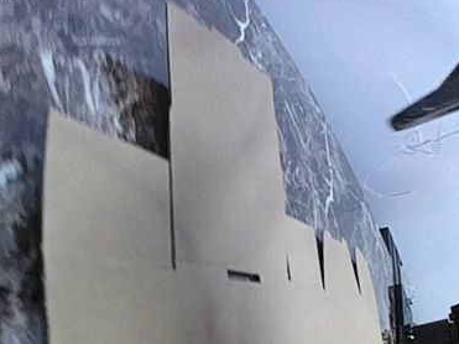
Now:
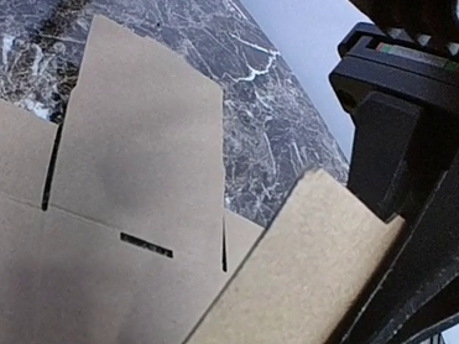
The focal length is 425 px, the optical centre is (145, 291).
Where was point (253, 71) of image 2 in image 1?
[240, 25]
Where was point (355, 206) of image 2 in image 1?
moved
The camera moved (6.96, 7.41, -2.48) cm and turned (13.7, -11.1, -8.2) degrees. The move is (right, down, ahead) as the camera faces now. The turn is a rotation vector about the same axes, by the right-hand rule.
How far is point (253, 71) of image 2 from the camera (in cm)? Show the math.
In image 1: (240, 25)
Lens distortion: too large to triangulate
Depth ≈ 35.5 cm
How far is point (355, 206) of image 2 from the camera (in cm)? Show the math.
In image 1: it moved, so can't triangulate
Depth ≈ 7.6 cm
